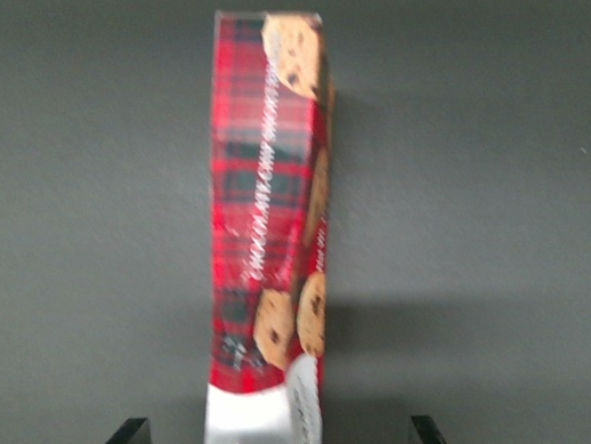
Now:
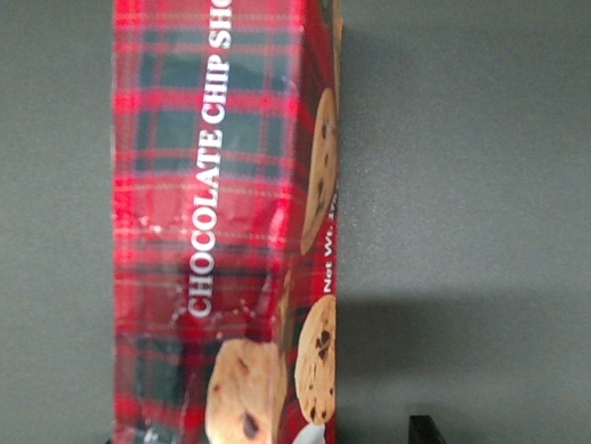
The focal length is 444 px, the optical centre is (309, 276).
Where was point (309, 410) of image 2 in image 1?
[305, 344]
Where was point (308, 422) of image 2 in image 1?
[304, 352]
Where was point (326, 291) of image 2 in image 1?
[319, 270]
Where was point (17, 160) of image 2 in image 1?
[107, 176]
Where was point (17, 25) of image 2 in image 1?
[110, 83]
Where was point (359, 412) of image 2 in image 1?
[340, 353]
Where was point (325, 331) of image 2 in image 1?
[317, 295]
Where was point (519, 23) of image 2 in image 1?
[452, 92]
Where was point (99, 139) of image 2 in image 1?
[165, 163]
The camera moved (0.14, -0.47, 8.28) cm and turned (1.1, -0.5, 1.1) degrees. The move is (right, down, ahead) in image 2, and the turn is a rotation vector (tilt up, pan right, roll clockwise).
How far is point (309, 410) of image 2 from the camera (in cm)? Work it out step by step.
In image 1: (305, 344)
Lens distortion: small
Corrected for the turn = (305, 344) rotated by (-1.1, 0.5, -1.1) degrees = (310, 353)
Parallax in y = 353 - 410 = -57 px
Pixels from centre = 353 - 276 = 77 px
Depth = (focal length × move down - pixels from centre × move ahead) / parallax = (444 × (-0.47) - 77 × 8.28) / (-57) = (-208.68 - 637.56) / (-57) = -846.24 / (-57) = 14.8 cm
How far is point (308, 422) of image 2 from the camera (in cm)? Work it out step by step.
In image 1: (304, 352)
Lens distortion: small
Corrected for the turn = (304, 352) rotated by (-1.1, 0.5, -1.1) degrees = (309, 361)
Parallax in y = 361 - 422 = -61 px
Pixels from centre = 361 - 276 = 85 px
Depth = (focal length × move down - pixels from centre × move ahead) / parallax = (444 × (-0.47) - 85 × 8.28) / (-61) = (-208.68 - 703.8) / (-61) = -912.48 / (-61) = 15.0 cm
